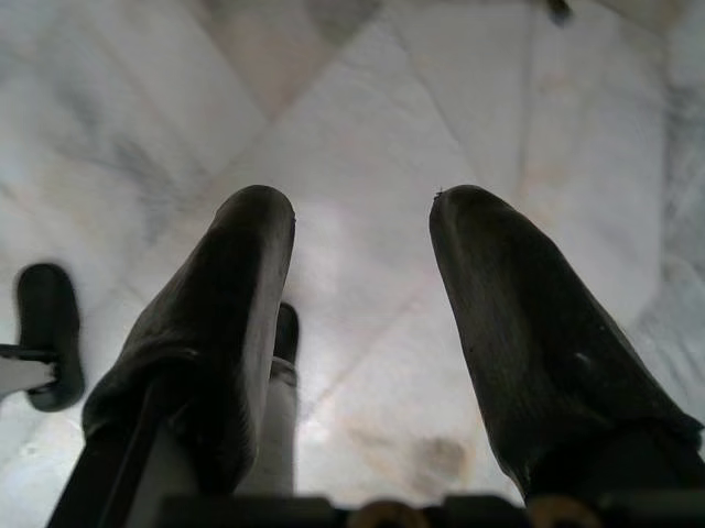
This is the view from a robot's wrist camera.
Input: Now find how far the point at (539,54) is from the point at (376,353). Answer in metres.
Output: 0.539
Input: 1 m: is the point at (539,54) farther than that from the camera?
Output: Nope.
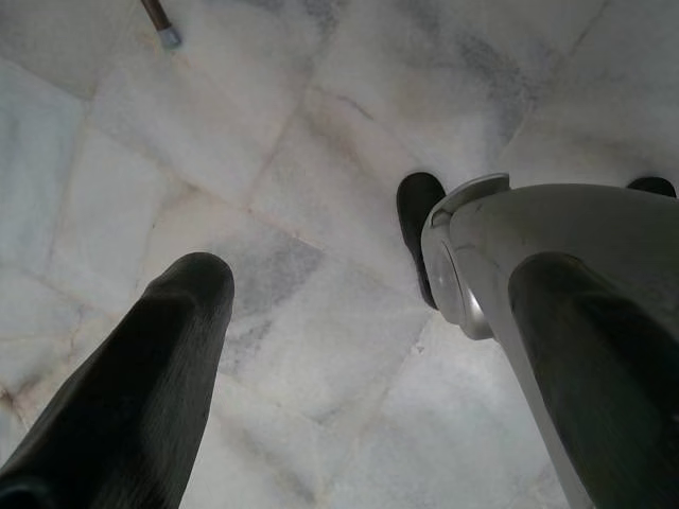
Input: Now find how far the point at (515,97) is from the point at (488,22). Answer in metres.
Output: 0.100
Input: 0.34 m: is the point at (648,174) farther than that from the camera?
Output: Yep.
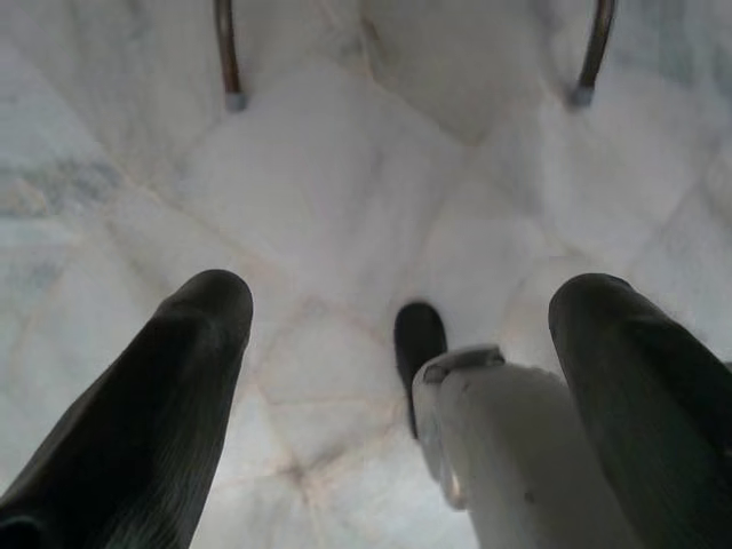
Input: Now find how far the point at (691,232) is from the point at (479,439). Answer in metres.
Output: 0.572
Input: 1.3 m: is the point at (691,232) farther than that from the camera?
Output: Nope.
